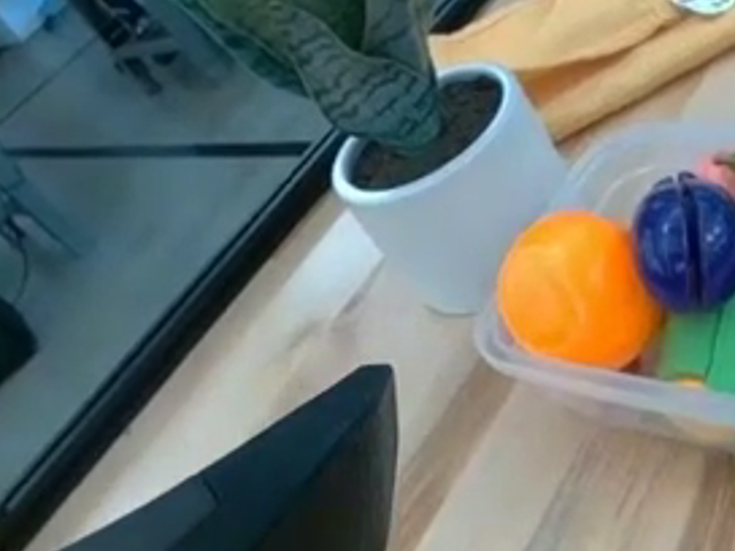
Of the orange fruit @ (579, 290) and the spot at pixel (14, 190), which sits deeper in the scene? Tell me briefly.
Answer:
The spot at pixel (14, 190) is the more distant one.
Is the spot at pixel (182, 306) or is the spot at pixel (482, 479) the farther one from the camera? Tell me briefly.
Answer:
That would be the spot at pixel (182, 306).
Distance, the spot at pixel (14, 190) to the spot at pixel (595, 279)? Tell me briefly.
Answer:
Straight line: 3.22 meters.
